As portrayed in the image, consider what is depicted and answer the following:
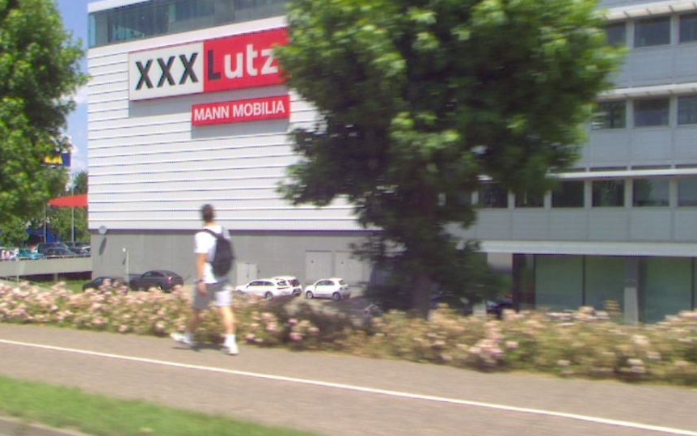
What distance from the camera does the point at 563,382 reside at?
775cm

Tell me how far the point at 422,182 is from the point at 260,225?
5702cm

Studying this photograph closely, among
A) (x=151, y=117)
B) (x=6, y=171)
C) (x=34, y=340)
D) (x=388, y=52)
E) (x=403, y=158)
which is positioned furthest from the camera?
(x=151, y=117)

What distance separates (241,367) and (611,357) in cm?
381

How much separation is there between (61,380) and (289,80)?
4916 millimetres

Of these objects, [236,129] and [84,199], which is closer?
[236,129]

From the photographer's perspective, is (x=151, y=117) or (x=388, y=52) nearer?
(x=388, y=52)

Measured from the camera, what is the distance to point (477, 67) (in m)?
8.83

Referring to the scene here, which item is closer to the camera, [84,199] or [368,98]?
[368,98]

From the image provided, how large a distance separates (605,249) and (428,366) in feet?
98.2

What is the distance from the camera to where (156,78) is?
237 ft

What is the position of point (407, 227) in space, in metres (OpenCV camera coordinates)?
(0.73, 0.12, 9.96)

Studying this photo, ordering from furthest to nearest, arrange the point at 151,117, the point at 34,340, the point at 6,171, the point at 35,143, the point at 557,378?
1. the point at 151,117
2. the point at 35,143
3. the point at 6,171
4. the point at 34,340
5. the point at 557,378

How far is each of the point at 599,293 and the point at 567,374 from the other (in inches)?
1269

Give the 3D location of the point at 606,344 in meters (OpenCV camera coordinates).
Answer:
(2.56, 1.22, 8.06)

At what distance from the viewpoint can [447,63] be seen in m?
8.83

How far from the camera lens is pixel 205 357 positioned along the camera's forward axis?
9.37 metres

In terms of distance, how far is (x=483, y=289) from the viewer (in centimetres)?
1041

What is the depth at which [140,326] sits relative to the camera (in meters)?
11.9

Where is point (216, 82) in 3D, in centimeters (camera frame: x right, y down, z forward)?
(-1157, -1132, 6878)

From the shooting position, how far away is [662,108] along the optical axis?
1458 inches

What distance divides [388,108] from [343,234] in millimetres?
54467

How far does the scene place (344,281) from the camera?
63046 mm
